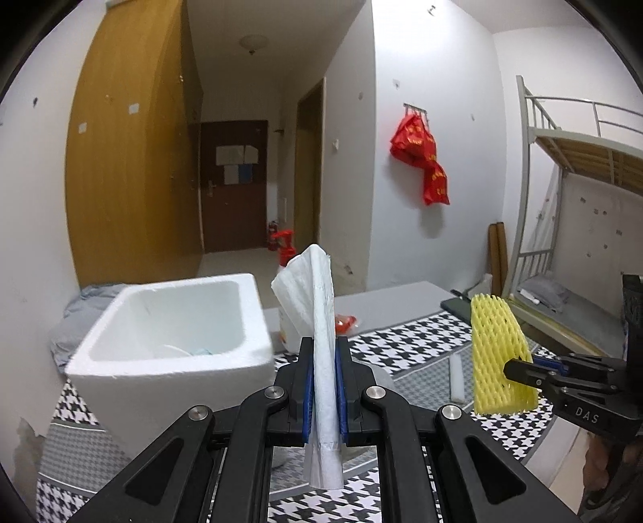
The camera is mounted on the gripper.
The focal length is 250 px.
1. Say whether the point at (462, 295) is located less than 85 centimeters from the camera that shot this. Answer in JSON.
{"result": false}
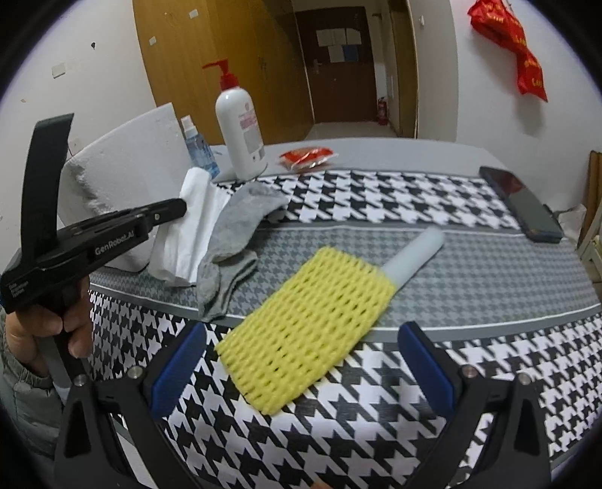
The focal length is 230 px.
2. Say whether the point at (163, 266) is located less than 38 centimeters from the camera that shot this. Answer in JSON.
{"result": true}
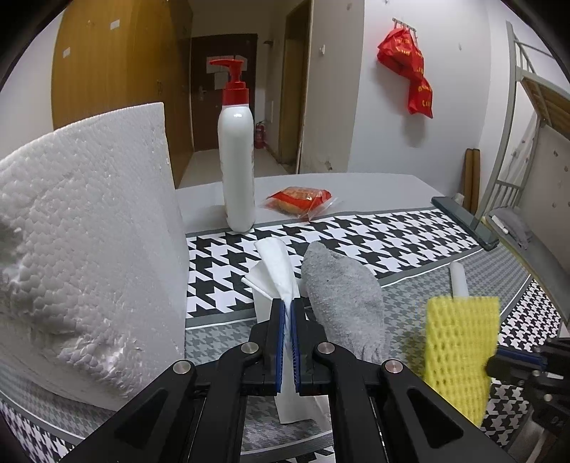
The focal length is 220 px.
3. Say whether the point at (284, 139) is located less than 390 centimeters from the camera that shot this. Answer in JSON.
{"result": true}
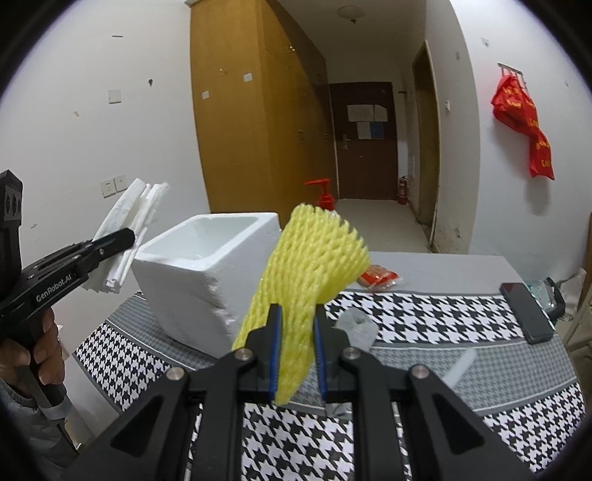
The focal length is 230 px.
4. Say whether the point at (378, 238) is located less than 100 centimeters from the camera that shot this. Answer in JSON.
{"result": false}
